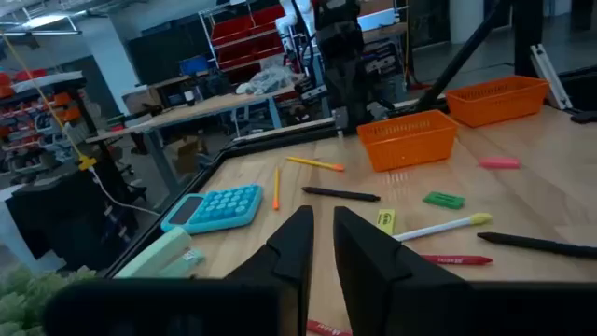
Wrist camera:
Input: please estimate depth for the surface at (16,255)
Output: approx. 220.1cm
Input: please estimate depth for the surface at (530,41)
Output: approx. 61.8cm
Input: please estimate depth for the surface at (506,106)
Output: approx. 56.7cm
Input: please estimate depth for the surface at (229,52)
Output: approx. 500.1cm
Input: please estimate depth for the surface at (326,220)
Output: approx. 42.0cm
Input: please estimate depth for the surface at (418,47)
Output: approx. 497.5cm
